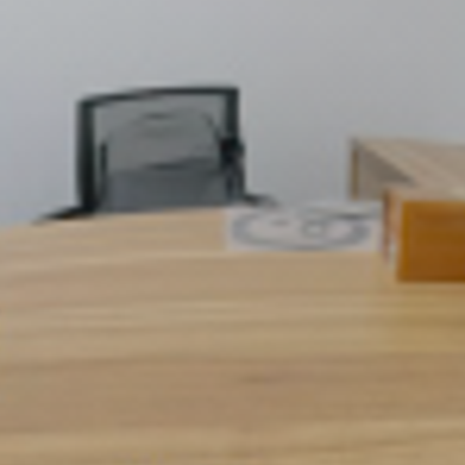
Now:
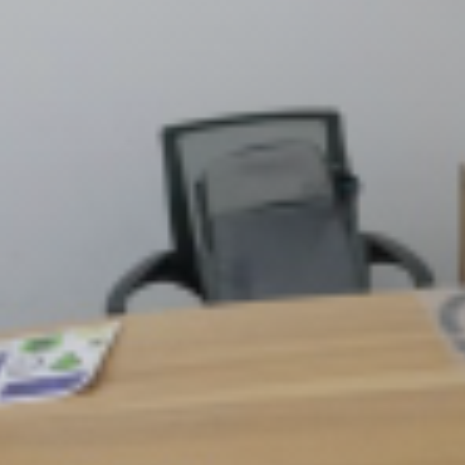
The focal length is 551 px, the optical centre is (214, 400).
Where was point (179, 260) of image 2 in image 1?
[81, 213]
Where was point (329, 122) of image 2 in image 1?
[229, 97]
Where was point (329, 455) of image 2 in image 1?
[91, 292]
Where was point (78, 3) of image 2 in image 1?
out of view
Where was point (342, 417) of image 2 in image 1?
[113, 274]
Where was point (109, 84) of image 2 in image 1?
[44, 61]
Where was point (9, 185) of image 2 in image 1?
out of view
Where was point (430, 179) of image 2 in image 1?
[333, 155]
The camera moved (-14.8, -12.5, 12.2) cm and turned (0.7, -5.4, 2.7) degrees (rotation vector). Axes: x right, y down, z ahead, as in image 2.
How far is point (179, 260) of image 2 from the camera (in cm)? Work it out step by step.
Match in image 1: (81, 213)
Lens distortion: too large to triangulate
Estimated depth ≈ 119.1 cm
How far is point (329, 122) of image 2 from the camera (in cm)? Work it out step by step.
Match in image 1: (229, 97)
Lens distortion: too large to triangulate
Estimated depth ≈ 113.0 cm
